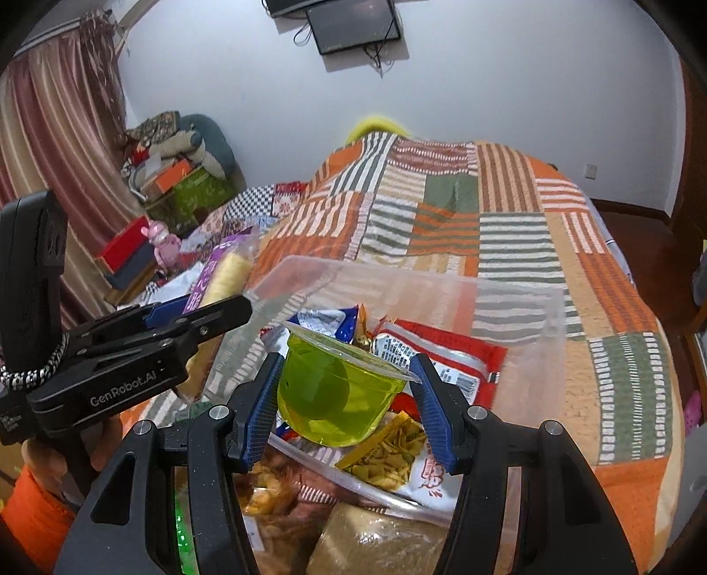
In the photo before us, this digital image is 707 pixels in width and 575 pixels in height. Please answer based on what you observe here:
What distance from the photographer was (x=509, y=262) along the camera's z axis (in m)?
0.329

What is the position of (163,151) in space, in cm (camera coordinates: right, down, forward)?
(-111.7, -87.5, 123.1)

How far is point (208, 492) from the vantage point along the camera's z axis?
0.043 meters

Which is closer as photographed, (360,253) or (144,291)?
(360,253)

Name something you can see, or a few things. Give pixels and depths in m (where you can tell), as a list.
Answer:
- jelly cup [338, 398]: 0.094 m
- blue-and-white packet [327, 321]: 0.211 m
- red packet [446, 358]: 0.184 m
- clear bin [508, 310]

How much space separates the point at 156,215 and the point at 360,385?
5.782 feet

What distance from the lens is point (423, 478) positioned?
0.118 metres

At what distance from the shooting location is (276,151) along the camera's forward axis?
1433 mm

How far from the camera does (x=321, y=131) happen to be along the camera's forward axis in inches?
50.97

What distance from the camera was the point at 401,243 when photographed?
44.0cm

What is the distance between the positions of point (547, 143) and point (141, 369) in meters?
1.667

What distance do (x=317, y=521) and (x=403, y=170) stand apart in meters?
0.563

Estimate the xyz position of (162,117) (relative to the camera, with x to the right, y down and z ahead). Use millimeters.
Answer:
(-1236, -1190, 1242)

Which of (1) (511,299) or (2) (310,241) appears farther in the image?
(2) (310,241)

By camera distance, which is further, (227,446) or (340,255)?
(340,255)

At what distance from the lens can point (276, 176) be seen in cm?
155.8

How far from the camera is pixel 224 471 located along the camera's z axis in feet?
0.170

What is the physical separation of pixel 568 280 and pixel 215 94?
5.999 ft
